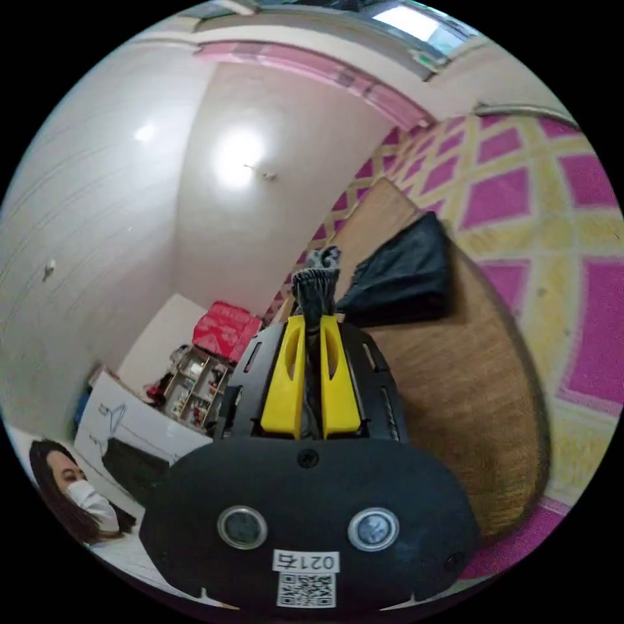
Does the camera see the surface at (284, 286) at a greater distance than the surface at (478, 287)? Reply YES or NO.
YES
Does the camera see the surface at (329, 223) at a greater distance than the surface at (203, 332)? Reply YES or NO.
NO
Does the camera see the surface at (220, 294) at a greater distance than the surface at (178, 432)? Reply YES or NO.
YES
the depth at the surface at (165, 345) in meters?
around 2.82 m
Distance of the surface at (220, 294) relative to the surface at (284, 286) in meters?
around 1.33 m
